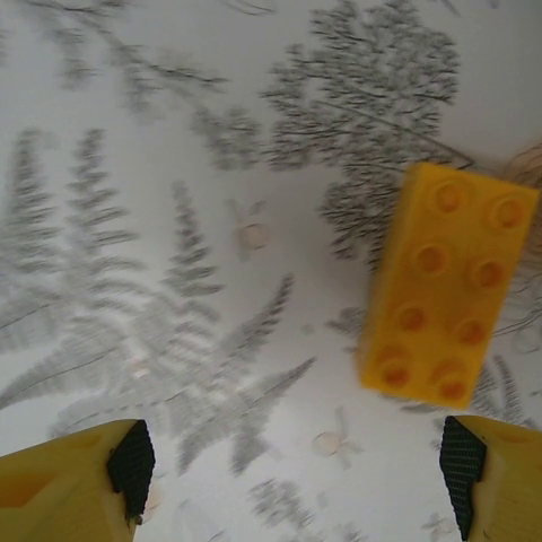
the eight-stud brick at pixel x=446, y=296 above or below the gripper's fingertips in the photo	above
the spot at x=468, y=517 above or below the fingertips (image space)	below
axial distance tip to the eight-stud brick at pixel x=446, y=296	3.4 cm
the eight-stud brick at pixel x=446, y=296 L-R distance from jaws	4.0 cm right
